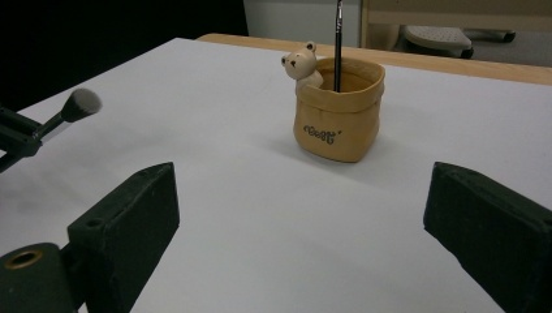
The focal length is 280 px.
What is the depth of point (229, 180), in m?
0.278
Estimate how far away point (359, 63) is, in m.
0.265
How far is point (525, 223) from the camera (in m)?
0.063
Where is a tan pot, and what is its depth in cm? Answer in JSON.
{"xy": [339, 110], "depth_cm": 23.3}
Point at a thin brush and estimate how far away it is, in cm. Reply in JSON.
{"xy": [337, 43], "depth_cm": 26.8}
